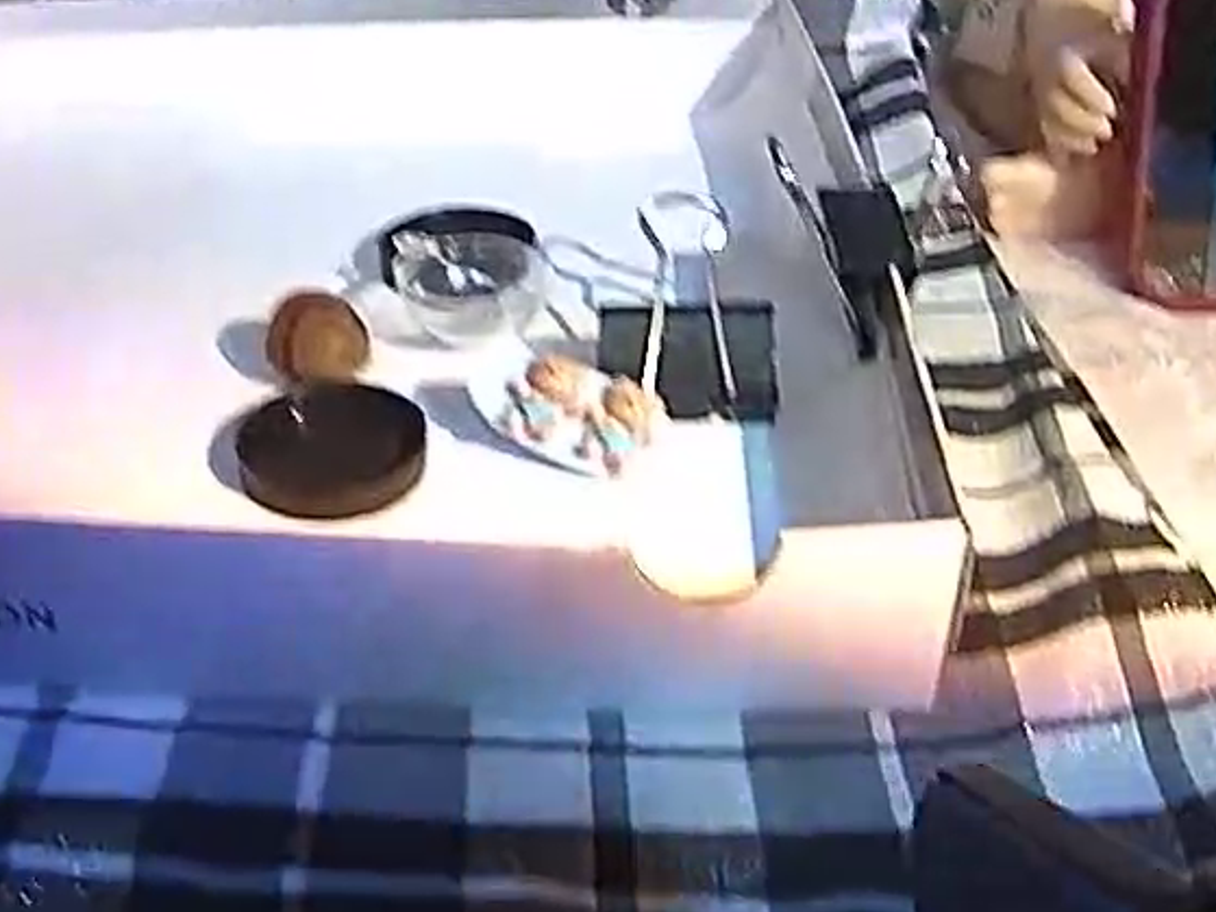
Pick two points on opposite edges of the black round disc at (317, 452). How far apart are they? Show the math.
True size ≈ 3.4 cm
Edge pixels: (233, 452), (425, 452)
Size in the image = 425 - 233 = 192 px
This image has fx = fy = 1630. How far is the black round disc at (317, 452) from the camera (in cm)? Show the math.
Distance from the camera = focal length * true size / size in the image = 1630 * 3.4 / 192 = 28.9 cm
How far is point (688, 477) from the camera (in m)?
0.28
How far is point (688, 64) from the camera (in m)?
0.41
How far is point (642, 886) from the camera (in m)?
0.20
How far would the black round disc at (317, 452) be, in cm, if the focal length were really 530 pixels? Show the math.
Distance from the camera = focal length * true size / size in the image = 530 * 3.4 / 192 = 9.4 cm
